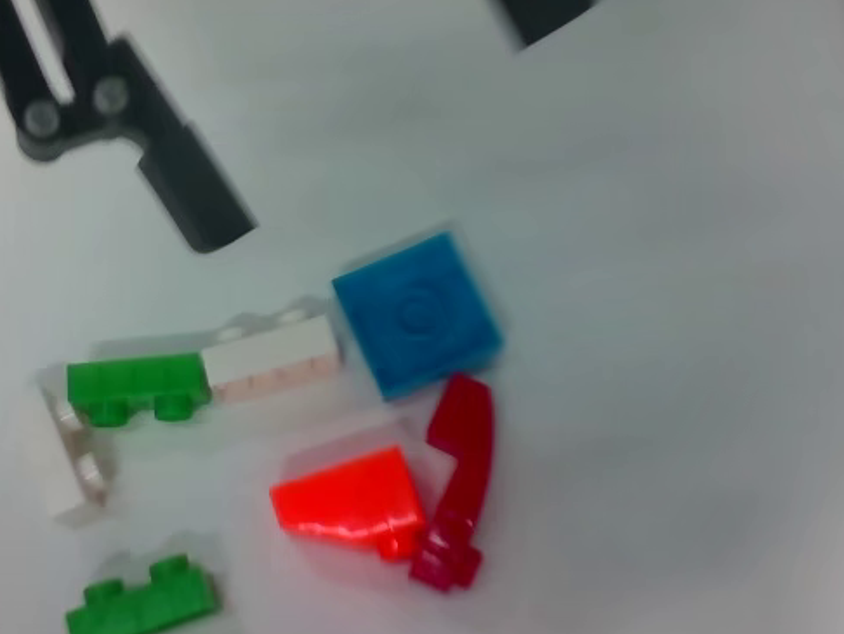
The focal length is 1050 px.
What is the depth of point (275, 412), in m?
0.260
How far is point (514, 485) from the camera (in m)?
0.250
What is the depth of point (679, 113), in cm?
27.7
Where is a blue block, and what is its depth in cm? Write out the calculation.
Location: (415, 310)
Edges: (392, 255), (446, 376)
Size in the image = √((446 − 392)² + (376 − 255)²) = 133 px
Physical size ≈ 3.3 cm
Depth = focal length × physical size / size in the image = 1050 × 3.3 / 133 = 26.1 cm
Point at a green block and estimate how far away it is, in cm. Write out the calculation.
Location: (118, 617)
Edges: (68, 629), (209, 578)
Size in the image = √((209 − 68)² + (629 − 578)²) = 150 px
Physical size ≈ 3.2 cm
Depth = focal length × physical size / size in the image = 1050 × 3.2 / 150 = 22.4 cm
